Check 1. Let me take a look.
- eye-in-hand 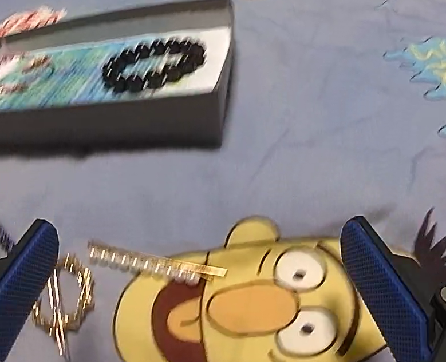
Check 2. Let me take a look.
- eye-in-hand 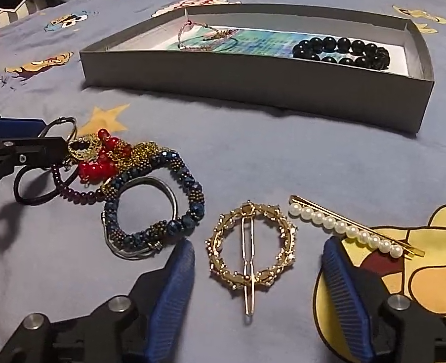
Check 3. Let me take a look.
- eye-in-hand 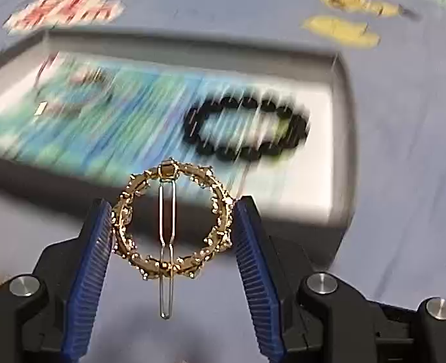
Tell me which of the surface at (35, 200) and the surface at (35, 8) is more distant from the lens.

The surface at (35, 8) is deeper.

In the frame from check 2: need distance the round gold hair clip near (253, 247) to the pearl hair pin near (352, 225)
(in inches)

Looks like 1.8 in.

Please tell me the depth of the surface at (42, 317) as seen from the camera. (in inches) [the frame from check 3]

Maybe 2.8 in.

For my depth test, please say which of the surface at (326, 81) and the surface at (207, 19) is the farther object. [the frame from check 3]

The farther one is the surface at (207, 19).

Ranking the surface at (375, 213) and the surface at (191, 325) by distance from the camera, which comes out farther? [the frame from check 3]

Farther: the surface at (375, 213)

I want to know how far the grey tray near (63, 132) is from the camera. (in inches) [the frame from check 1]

Roughly 8.1 in.

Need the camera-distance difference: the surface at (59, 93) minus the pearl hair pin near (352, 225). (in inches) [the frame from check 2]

Just about 5.5 in.

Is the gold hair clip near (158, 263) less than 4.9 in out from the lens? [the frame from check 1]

No

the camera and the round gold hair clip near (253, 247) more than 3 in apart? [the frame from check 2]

Yes

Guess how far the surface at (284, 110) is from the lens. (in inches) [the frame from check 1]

It's 9.0 in away.

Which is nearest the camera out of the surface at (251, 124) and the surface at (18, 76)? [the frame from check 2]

It's the surface at (251, 124).

